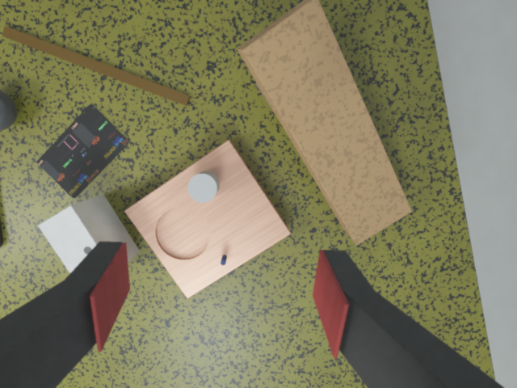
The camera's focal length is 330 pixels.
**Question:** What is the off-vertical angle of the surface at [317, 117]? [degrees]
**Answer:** around 70°

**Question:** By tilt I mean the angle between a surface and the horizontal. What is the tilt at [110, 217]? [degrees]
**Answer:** around 90°

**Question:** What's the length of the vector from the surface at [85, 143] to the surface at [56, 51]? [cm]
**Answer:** around 9.1 cm

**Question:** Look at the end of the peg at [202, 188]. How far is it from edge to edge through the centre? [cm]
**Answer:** around 2.6 cm

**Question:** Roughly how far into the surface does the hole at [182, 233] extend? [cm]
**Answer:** around 0.5 cm

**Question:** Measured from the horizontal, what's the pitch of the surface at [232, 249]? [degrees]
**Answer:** around 0°

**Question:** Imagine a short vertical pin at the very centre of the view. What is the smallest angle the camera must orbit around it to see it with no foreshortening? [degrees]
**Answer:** around 81°

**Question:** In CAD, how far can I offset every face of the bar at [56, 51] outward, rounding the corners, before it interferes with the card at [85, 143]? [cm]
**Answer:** around 3.1 cm

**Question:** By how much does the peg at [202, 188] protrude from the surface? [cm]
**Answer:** around 2.8 cm

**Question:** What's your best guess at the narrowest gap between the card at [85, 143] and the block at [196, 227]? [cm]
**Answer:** around 4.7 cm

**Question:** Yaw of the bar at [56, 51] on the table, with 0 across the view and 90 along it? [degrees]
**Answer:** around 21°

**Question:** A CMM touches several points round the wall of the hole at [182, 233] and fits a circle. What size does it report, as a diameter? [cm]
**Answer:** around 5.4 cm

